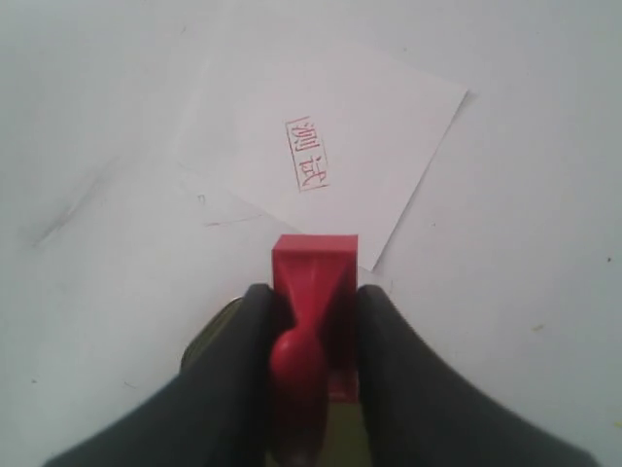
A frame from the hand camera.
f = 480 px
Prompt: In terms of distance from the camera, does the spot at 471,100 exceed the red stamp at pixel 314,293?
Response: Yes.

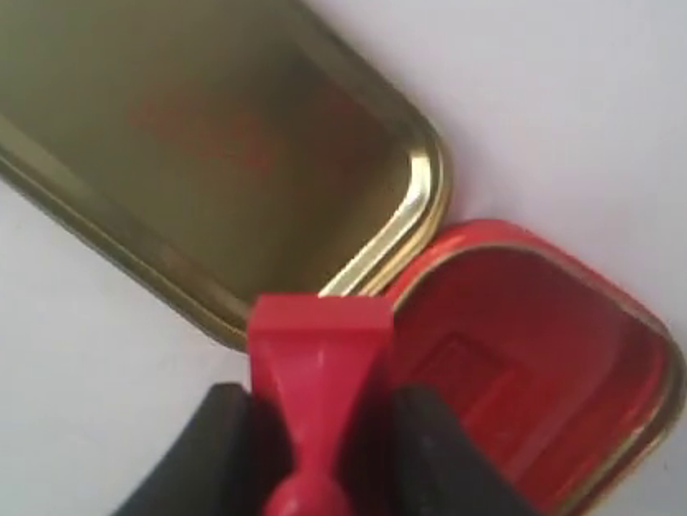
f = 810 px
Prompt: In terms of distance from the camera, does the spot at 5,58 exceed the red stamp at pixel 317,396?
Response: Yes.

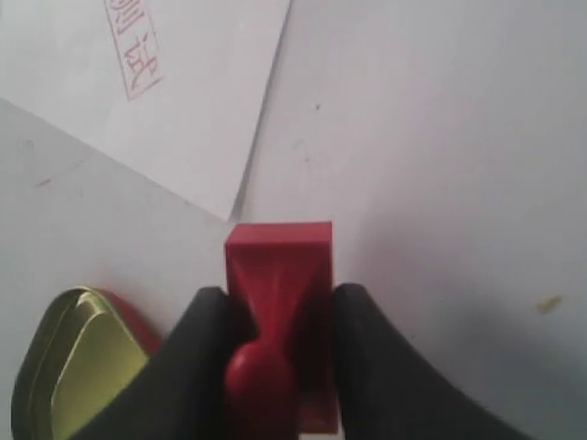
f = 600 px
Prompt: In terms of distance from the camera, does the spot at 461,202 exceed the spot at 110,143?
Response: No.

